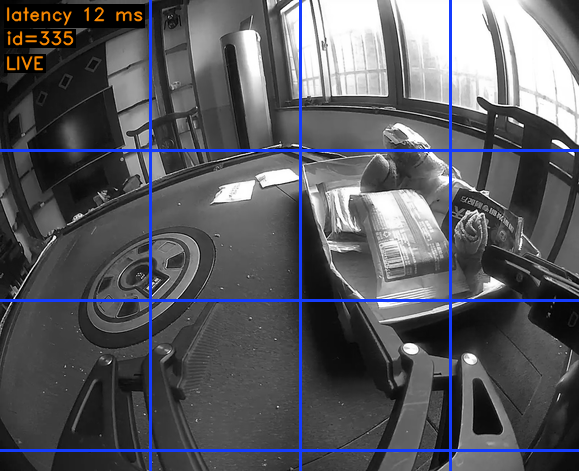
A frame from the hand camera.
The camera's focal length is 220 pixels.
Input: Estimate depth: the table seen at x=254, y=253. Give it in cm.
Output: 25.9
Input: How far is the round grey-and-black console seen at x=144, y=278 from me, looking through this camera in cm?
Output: 24.2
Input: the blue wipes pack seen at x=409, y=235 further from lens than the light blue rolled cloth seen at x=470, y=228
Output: Yes
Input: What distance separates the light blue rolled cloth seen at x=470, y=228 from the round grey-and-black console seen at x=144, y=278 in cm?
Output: 34.6
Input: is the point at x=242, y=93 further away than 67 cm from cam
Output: Yes
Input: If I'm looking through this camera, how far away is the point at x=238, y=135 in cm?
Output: 187.9
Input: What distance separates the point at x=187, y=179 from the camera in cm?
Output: 56.3
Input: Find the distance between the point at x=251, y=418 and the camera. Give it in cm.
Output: 11.6
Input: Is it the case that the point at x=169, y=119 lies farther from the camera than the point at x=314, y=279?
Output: Yes
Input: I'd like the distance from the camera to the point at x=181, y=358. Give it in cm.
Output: 6.7
